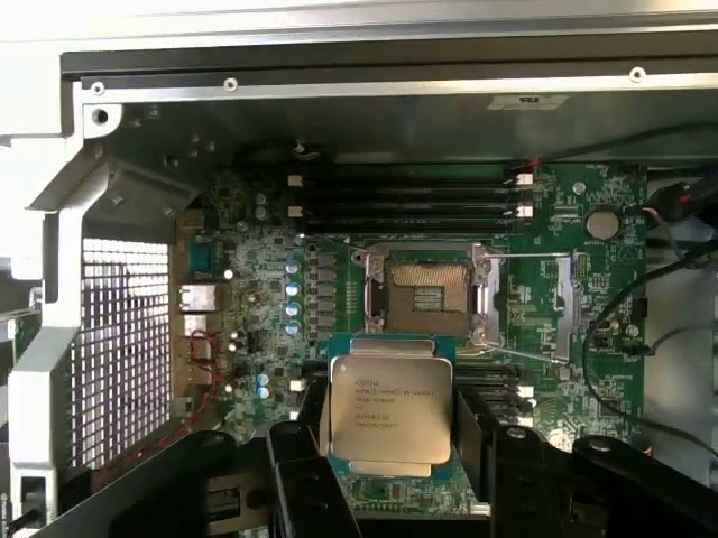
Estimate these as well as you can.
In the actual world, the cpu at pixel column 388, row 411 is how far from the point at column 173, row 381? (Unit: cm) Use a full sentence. From the cpu at pixel column 388, row 411 to the point at column 173, row 381 it is 18.7 cm.
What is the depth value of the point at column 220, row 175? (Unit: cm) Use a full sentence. From the viewpoint of this photo, the point at column 220, row 175 is 31.1 cm away.
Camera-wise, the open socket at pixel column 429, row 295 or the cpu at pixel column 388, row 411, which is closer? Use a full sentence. Between the open socket at pixel column 429, row 295 and the cpu at pixel column 388, row 411, the one more in the foreground is the cpu.
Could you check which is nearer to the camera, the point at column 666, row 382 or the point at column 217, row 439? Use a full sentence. Of the point at column 666, row 382 and the point at column 217, row 439, the camera is closer to the point at column 217, row 439.
